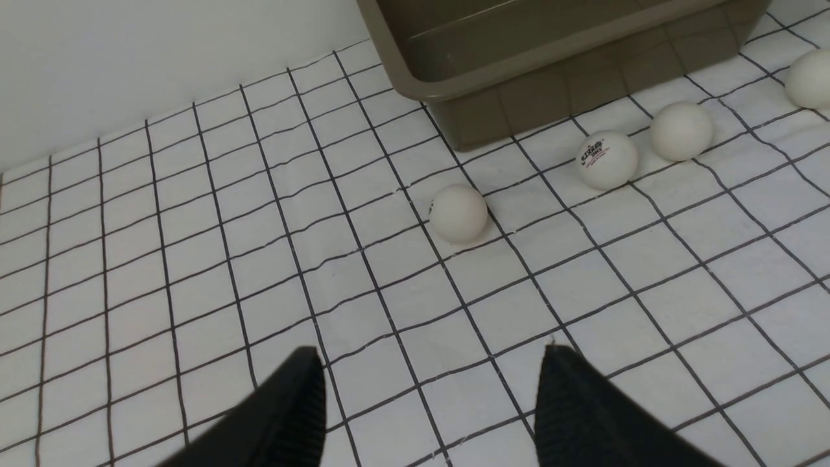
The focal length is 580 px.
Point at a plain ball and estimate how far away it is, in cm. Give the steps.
Pixel: (459, 205)
Edges: (445, 240), (472, 187)
Span in the image = √((472 − 445)² + (240 − 187)²) = 59 px
Physical span ≈ 4.0 cm
Distance from the camera = focal length × physical span / span in the image = 580 × 4.0 / 59 = 39.3 cm
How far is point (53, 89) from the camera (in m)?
0.51
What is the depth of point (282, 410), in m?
0.09
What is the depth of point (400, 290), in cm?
39.4
